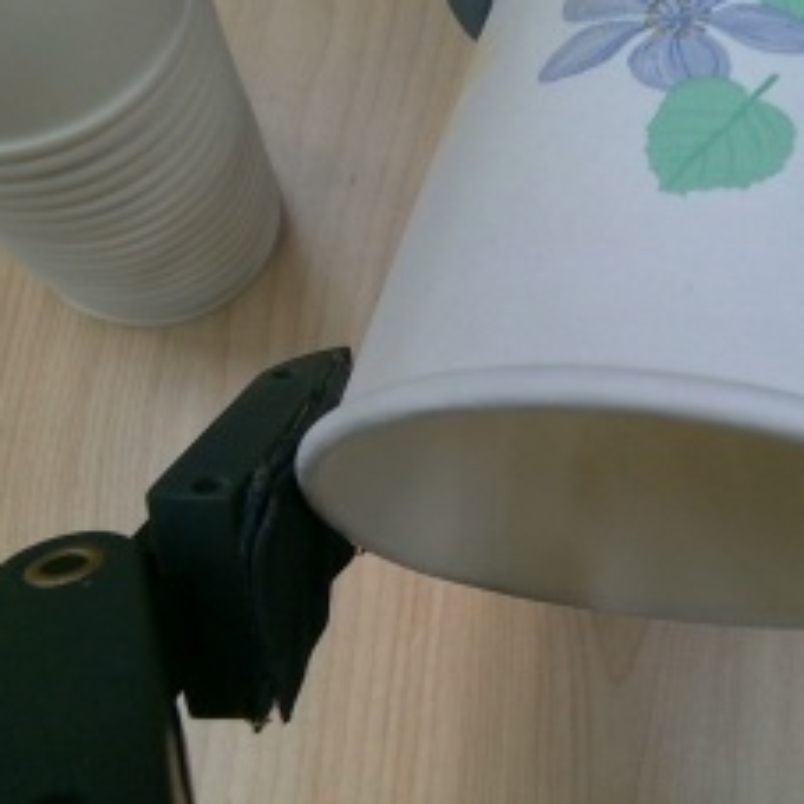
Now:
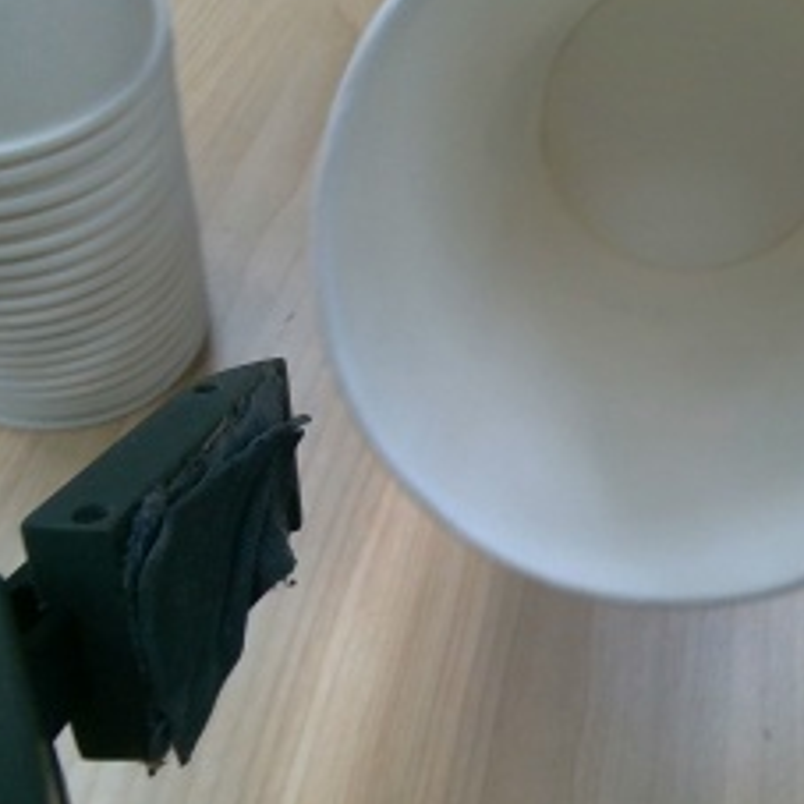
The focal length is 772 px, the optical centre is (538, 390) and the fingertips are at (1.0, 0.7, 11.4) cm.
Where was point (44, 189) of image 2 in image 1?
[128, 146]
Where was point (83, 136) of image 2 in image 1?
[147, 93]
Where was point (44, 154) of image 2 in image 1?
[117, 119]
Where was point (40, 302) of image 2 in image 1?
[141, 234]
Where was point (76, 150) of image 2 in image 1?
[143, 108]
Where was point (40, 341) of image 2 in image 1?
[148, 262]
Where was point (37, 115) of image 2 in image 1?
[109, 88]
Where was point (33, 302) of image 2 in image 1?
[135, 235]
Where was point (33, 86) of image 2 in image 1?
[101, 64]
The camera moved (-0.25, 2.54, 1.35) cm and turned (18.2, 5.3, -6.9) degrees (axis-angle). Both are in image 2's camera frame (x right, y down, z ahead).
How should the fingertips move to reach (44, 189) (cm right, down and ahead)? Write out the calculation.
In image 1: (128, 146)
Lens distortion: small
Corrected for the turn = (128, 146) rotated by (-18.2, -5.3, 6.9) degrees = (77, 342)
Disparity in y = 342 − 189 = 153 px
Pixels from centre = 342 − 390 = -48 px
Depth = (focal length × move down − pixels from centre × move ahead) ÷ disparity = (772 × 2.54 − (-48) × 1.35) ÷ 153 = (1960.88 − (-64.8)) ÷ 153 = 2025.68 ÷ 153 = 13.2 cm
Right of the camera = (x − centre x) × depth ÷ focal length = (44 − 538) × 13.2 ÷ 772 = -8.4 cm
Down from the camera = (y − centre y) × depth ÷ focal length = (189 − 390) × 13.2 ÷ 772 = -3.4 cm
Offset = (right, down, depth) − fingertips = (-8.4, -3.4, 13.2) − (1.0, 0.7, 11.4) = (-9.4, -4.1, 1.8) cm
Between the fingers? no
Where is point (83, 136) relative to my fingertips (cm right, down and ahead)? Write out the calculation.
In image 1: (147, 93)
Lens distortion: small
Corrected for the turn = (147, 93) rotated by (-18.2, -5.3, 6.9) degrees = (111, 297)
Disparity in y = 297 − 136 = 161 px
Pixels from centre = 297 − 390 = -93 px
Depth = (focal length × move down − pixels from centre × move ahead) ÷ disparity = (772 × 2.54 − (-93) × 1.35) ÷ 161 = (1960.88 − (-125.55)) ÷ 161 = 2086.43 ÷ 161 = 13.0 cm
Right of the camera = (x − centre x) × depth ÷ focal length = (83 − 538) × 13.0 ÷ 772 = -7.7 cm
Down from the camera = (y − centre y) × depth ÷ focal length = (136 − 390) × 13.0 ÷ 772 = -4.3 cm
Offset = (right, down, depth) − fingertips = (-7.7, -4.3, 13.0) − (1.0, 0.7, 11.4) = (-8.7, -5.0, 1.6) cm
Between the fingers? no
